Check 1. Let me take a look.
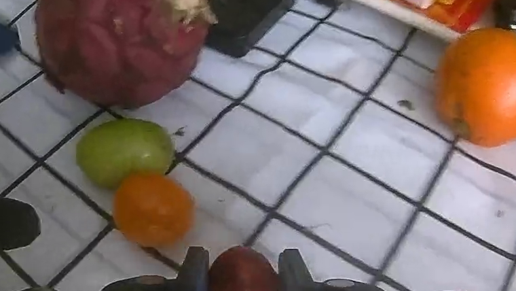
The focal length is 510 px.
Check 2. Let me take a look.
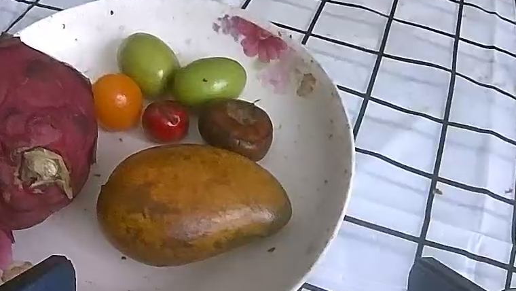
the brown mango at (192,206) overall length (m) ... 0.073
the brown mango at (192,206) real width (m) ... 0.047
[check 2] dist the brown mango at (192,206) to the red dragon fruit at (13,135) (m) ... 0.073
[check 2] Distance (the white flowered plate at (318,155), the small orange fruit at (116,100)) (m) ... 0.099
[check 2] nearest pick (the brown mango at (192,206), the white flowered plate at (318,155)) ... brown mango
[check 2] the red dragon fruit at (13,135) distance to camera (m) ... 0.175
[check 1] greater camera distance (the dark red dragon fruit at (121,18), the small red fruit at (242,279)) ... dark red dragon fruit
